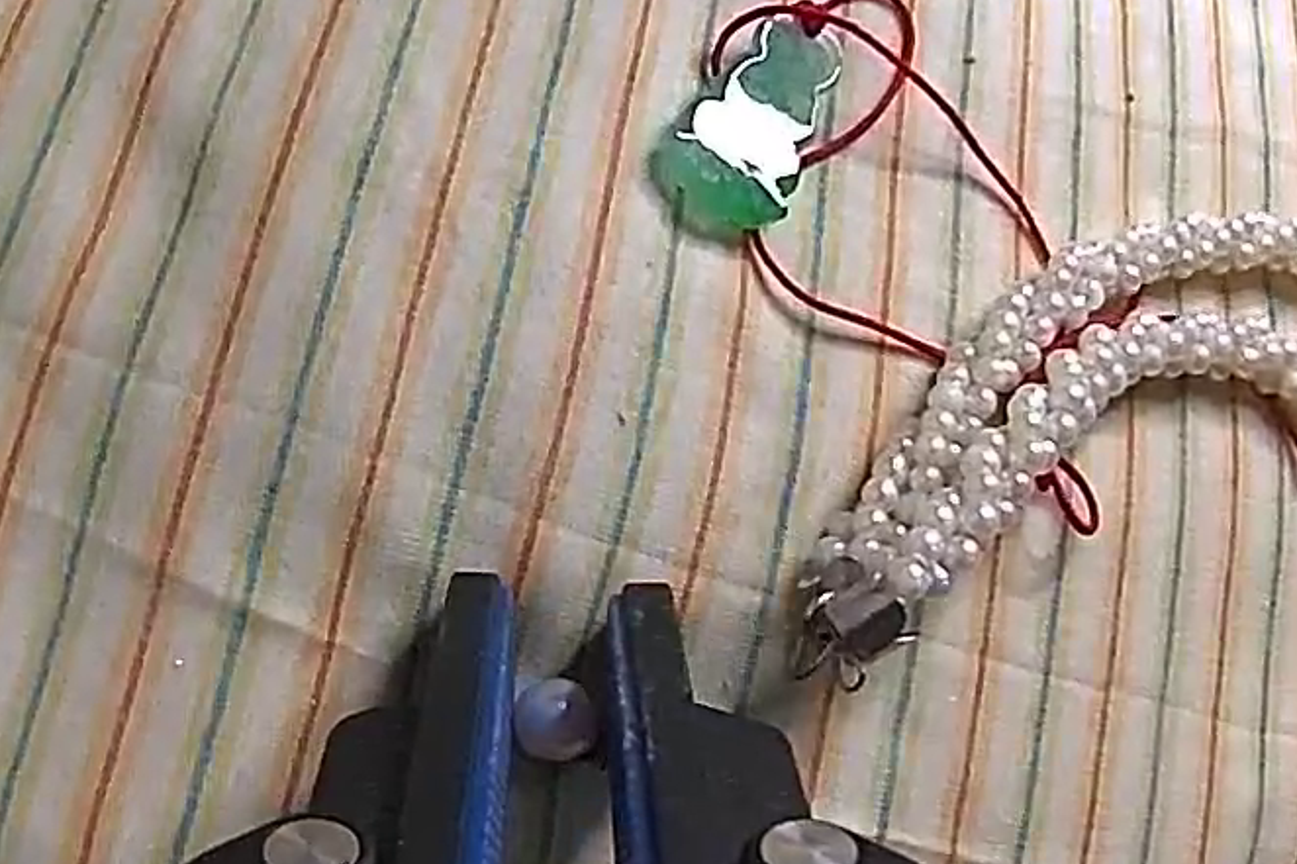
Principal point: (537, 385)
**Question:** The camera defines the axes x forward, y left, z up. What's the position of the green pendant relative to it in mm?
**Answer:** 144, -23, 18

